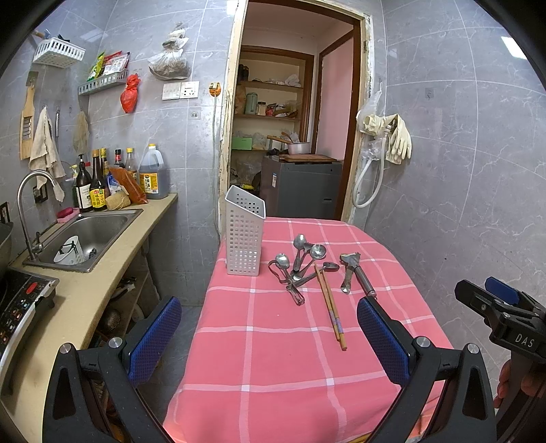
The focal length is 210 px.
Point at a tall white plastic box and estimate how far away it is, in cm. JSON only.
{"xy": [244, 235], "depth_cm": 40.6}
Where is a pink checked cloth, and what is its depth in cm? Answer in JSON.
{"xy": [273, 358], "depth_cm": 25.9}
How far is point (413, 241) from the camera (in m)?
0.81
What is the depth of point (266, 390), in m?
0.21
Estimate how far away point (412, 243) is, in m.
0.82
